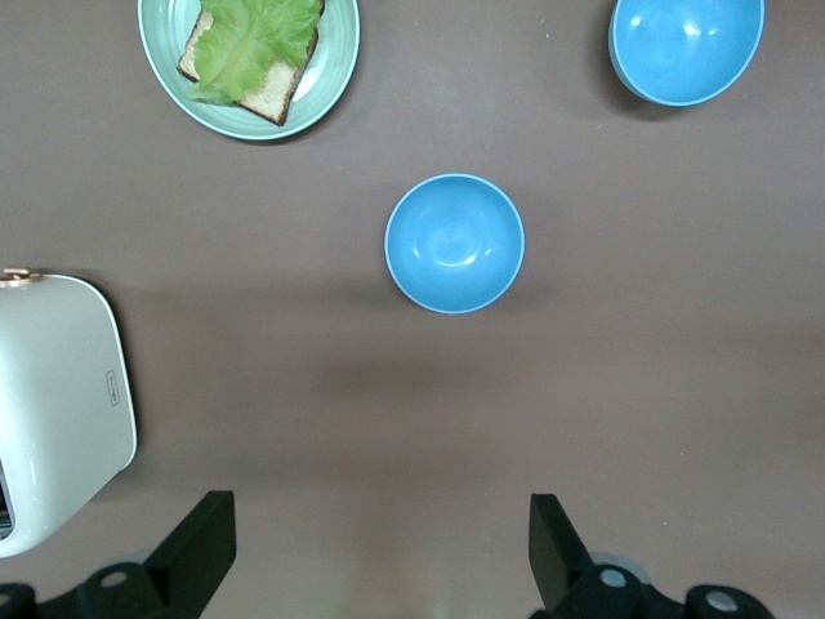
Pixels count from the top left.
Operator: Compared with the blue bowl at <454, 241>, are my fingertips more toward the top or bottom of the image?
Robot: bottom
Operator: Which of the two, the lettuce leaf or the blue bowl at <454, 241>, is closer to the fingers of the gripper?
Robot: the blue bowl
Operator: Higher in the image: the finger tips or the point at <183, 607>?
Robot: the finger tips
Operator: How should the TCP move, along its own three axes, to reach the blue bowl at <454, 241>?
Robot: right: 4.8 cm, up: 10.6 cm and forward: 36.0 cm
